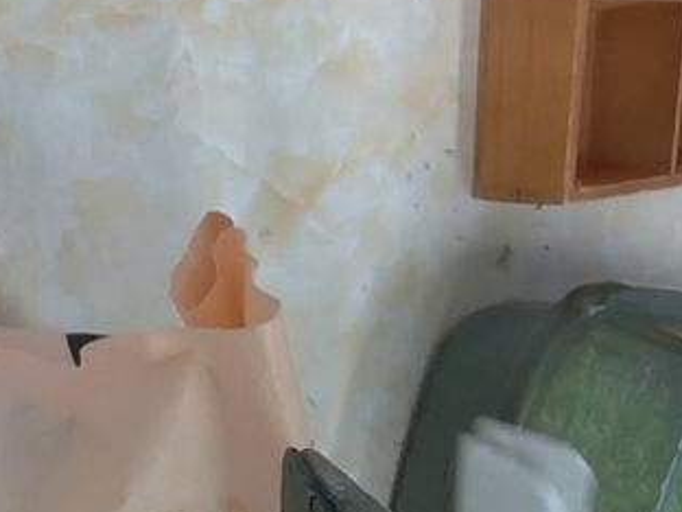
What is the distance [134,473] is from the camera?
0.199 metres

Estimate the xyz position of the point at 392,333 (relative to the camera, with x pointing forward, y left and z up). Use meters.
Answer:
(0.457, -0.022, -0.037)

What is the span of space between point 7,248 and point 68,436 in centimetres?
11.7

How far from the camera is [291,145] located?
39.7cm

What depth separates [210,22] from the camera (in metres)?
0.361

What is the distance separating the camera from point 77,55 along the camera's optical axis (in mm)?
321

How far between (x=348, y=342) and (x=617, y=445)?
4.60 inches

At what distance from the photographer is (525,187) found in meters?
0.464

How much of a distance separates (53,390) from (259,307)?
0.068m

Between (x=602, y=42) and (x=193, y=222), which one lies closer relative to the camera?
(x=193, y=222)

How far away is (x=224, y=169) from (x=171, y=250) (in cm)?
3.9

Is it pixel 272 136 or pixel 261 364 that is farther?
pixel 272 136

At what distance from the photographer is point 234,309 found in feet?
0.622

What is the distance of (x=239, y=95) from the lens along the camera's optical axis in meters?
0.375

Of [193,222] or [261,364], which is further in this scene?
[193,222]

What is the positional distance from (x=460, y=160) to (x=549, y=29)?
0.222 ft

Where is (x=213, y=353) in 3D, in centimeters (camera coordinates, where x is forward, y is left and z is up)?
(19.0, 2.6, -2.0)

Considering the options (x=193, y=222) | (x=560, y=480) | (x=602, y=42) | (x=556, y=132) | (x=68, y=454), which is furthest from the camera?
(x=602, y=42)

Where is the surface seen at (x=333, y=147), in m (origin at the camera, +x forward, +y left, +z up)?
(0.413, 0.006, 0.045)

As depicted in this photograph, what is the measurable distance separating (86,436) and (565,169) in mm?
294

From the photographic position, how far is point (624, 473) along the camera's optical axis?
0.406 m

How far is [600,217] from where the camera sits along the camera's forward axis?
565mm

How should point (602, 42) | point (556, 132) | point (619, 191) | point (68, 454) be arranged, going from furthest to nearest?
point (602, 42) → point (619, 191) → point (556, 132) → point (68, 454)
